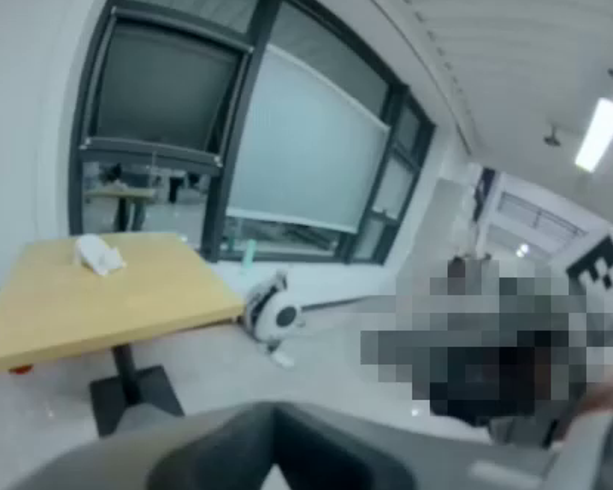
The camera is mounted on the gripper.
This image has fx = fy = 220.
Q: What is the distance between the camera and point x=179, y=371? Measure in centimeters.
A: Approximately 94.9 cm.
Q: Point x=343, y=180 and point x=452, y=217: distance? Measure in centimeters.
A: Approximately 163.2 cm.
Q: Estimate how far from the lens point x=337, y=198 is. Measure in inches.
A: Approximately 90.1 in.
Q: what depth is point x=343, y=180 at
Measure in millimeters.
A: Approximately 2257 mm.
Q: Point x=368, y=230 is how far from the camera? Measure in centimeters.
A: Approximately 300.1 cm.
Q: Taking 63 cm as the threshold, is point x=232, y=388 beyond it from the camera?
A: Yes.
